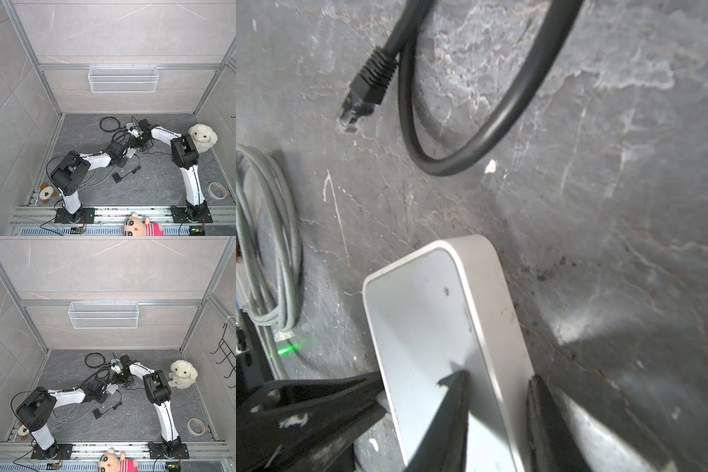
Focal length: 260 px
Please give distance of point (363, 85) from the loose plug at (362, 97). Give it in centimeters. 0.5
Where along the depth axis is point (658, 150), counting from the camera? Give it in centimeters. 6.6
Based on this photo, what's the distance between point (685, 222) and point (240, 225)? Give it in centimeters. 46.0
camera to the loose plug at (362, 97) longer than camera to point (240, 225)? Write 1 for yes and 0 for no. 0
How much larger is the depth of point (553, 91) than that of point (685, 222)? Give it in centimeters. 2.1
